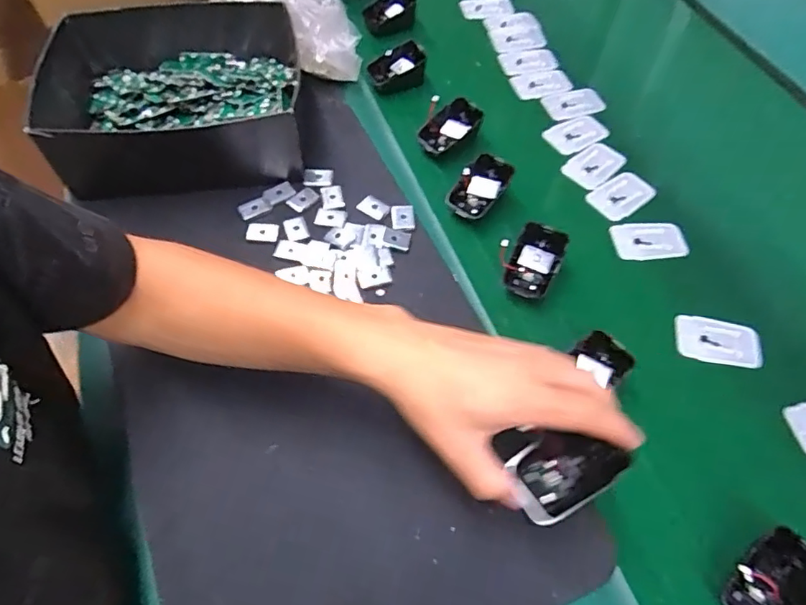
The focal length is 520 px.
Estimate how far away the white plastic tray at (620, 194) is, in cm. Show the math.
Opposite edges: (597, 212), (645, 181)
True size ≈ 6.2 cm
Size in pixels = √((645 − 597)² + (212 − 181)²) = 57 px
Distance from the camera = focal length × true size / size in pixels = 520 × 6.2 / 57 = 56.6 cm
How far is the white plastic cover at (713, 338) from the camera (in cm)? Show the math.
Opposite edges: (674, 334), (762, 350)
True size ≈ 7.9 cm
Size in pixels = √((762 − 674)² + (350 − 334)²) = 89 px
Distance from the camera = focal length × true size / size in pixels = 520 × 7.9 / 89 = 46.2 cm
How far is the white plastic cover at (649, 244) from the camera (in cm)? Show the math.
Opposite edges: (612, 243), (685, 240)
True size ≈ 7.4 cm
Size in pixels = √((685 − 612)² + (243 − 240)²) = 73 px
Distance from the camera = focal length × true size / size in pixels = 520 × 7.4 / 73 = 52.7 cm
